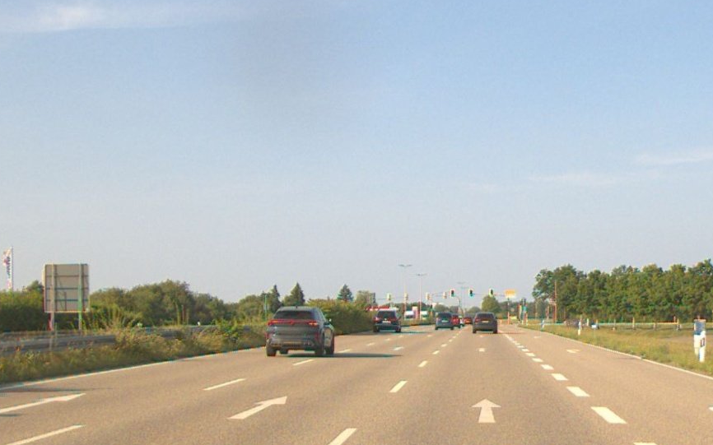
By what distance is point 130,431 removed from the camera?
55.3 ft

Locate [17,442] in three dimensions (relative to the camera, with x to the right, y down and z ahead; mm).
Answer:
(-3785, 2375, 15370)

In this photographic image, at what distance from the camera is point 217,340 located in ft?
152

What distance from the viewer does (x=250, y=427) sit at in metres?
17.4

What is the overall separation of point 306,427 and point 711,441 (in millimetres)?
5238

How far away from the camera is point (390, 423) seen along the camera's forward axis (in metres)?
18.0

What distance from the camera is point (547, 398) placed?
76.2 feet

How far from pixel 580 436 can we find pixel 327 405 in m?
6.10

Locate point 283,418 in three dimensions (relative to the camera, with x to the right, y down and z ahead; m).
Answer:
(-1.02, 2.62, 18.72)

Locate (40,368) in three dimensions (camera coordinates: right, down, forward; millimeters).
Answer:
(-6867, 3079, 30006)

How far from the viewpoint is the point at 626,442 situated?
15.2m

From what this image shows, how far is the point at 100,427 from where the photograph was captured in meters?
17.4

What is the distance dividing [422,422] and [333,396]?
568 cm

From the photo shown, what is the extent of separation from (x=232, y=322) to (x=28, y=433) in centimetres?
3654

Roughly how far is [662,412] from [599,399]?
3.25m

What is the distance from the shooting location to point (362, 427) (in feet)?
57.1

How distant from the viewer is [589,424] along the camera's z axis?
58.3ft

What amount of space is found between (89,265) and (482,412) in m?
57.8
